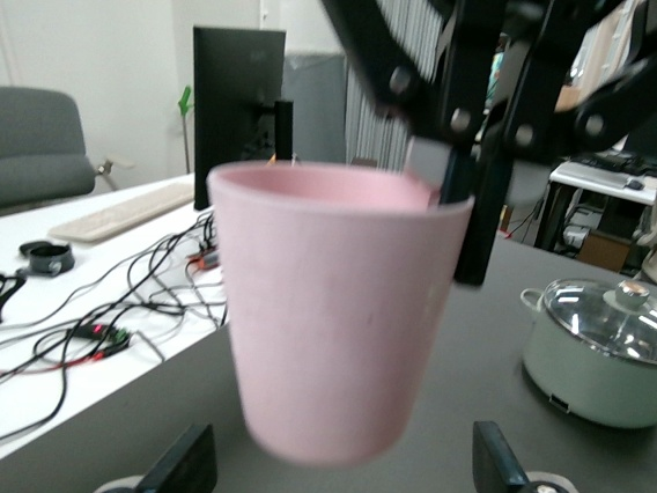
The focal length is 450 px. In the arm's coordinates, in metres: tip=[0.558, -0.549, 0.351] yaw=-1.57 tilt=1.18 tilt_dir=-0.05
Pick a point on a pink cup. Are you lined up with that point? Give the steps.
Pink cup: pixel (336, 313)
Where the gripper would land, going straight down: below the image
Gap right in the image ≈ -0.008 m
Gap up in the image ≈ -0.018 m (measured in the arm's xy plane; from this camera angle, the point appears above the landing spot)
Image right, in the arm's axes = (cos(yaw), sin(yaw)) = (cos(-1.57), sin(-1.57)) = (0.001, -1.000)
Image up, in the arm's axes = (-sin(yaw), cos(yaw)) = (1.000, 0.001)
Move = gap right × image right + gap up × image up = -0.008 × (0.001, -1.000) + (-0.018) × (1.000, 0.001) = (-0.018, 0.008) m
New position = tip + move = (0.558, -0.549) + (-0.018, 0.008) = (0.540, -0.541) m
Length of the move = √((-0.018)² + 0.008²) = 0.01970 m
Lined up (within 0.02 m)? 0.01970 < 0.02, so yes
